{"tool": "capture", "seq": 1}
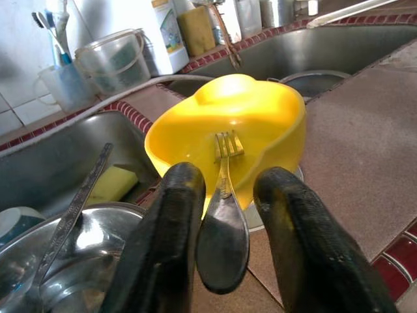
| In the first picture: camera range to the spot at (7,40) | 45.7 centimetres. |
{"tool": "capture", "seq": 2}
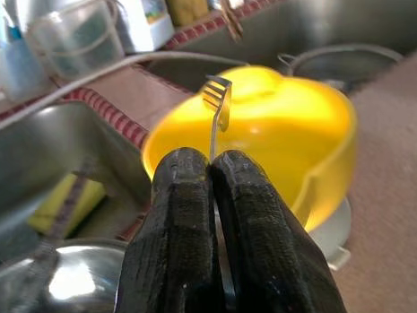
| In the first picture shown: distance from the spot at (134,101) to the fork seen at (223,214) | 40.4 centimetres. |
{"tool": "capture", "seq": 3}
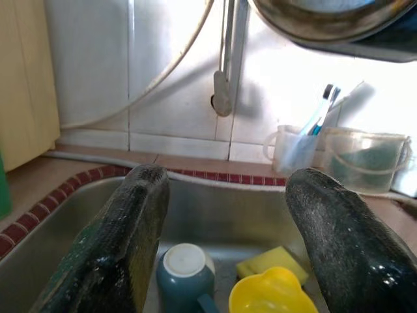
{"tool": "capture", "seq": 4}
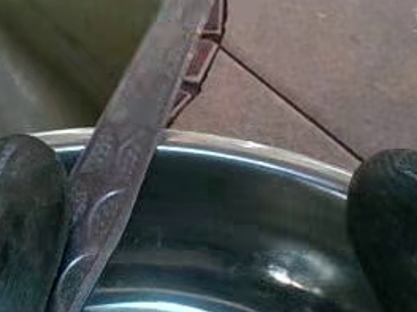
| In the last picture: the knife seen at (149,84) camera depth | 12.1 centimetres. |
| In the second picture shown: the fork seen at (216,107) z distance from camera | 22.6 centimetres. |
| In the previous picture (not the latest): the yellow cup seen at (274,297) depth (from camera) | 35.5 centimetres. |
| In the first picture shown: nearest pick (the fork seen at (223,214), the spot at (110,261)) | The fork seen at (223,214). |
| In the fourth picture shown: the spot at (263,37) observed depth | 18.0 centimetres. |
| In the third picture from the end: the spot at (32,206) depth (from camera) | 51.7 centimetres. |
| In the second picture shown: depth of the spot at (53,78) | 49.1 centimetres. |
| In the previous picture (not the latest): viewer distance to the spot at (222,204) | 43.9 centimetres. |
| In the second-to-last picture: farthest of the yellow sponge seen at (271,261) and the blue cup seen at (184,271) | The yellow sponge. |
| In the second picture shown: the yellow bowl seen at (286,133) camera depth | 22.3 centimetres. |
